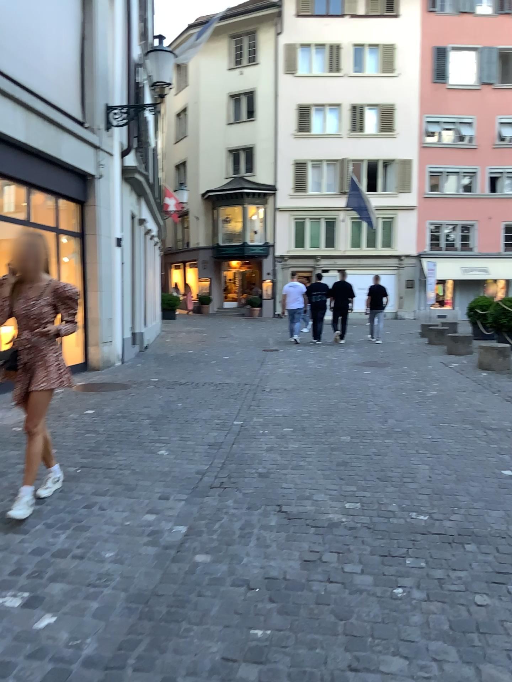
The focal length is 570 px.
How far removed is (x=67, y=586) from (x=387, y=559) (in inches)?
59.4

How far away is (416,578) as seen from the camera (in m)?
2.58

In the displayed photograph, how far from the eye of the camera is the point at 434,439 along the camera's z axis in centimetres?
481

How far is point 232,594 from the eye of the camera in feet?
8.16

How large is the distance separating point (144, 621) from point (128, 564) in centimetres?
49

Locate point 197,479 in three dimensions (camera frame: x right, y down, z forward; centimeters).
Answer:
(-40, 103, 397)

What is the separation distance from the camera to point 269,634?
2.19 metres

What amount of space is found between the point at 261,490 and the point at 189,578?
1.18 m

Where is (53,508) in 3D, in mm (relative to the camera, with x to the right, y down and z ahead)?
(-1216, 1058, 3410)

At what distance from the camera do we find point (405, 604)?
7.75 ft

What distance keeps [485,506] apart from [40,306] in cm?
297

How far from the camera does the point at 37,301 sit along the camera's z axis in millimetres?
3457

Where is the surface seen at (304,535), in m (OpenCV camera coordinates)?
(0.27, 1.09, 3.06)

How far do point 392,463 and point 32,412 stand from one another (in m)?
2.56

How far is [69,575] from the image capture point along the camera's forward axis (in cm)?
265

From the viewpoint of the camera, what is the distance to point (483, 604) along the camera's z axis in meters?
2.36

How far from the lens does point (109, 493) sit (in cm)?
369
